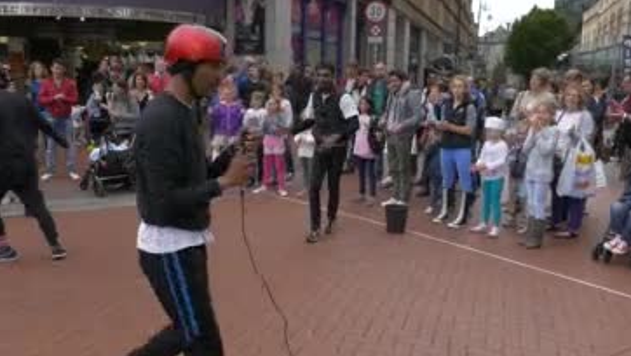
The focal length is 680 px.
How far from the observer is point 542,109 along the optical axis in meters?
8.02

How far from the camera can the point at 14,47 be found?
18.6 m

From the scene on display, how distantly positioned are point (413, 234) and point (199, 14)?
14034mm

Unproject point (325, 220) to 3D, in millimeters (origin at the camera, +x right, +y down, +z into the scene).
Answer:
(119, 555, 8809)

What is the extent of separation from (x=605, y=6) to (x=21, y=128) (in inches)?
3281

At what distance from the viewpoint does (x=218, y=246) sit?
741cm

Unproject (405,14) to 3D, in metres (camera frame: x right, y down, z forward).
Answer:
(6.36, -11.62, 48.81)

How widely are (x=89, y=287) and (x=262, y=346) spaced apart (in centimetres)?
202

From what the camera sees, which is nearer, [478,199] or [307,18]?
[478,199]

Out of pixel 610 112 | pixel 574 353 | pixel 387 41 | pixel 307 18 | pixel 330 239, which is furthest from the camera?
pixel 387 41

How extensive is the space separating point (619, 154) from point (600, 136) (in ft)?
3.03

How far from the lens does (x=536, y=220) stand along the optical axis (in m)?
7.94

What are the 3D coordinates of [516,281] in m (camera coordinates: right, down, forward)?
(1.91, 0.99, 6.58)

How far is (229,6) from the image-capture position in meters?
21.2

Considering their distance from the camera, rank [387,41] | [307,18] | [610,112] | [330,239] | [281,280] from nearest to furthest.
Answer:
[281,280], [330,239], [610,112], [307,18], [387,41]

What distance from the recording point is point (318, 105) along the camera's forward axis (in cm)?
808

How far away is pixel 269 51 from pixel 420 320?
16.6 meters

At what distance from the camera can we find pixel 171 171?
9.43 feet

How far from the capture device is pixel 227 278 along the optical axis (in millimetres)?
6277

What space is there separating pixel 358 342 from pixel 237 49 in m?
17.4

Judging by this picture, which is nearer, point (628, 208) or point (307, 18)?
point (628, 208)

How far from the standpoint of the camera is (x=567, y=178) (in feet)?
26.8

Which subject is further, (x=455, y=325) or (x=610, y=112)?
(x=610, y=112)
